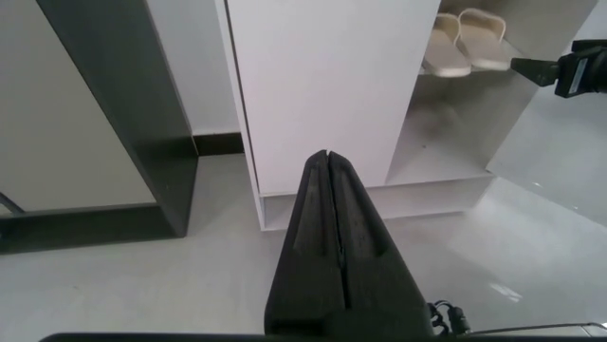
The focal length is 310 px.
[request] Q: distance between the spot at (453, 64) and the spot at (301, 112) in cm?
[reply] 25.1 cm
[request] What distance separates the spot at (140, 326) from the camera in cm?
[reply] 57.0 cm
[request] From where the camera sits, does the spot at (453, 64) lie nearer than the spot at (88, 313)?
[reply] yes
[request] Which sits closer to the camera, the spot at (552, 119) or the spot at (108, 237), in this frame?
[reply] the spot at (552, 119)
[request] If you measured straight from the spot at (88, 313) to the spot at (140, 326) with a ruler, what would you get in cm?
[reply] 11.0 cm
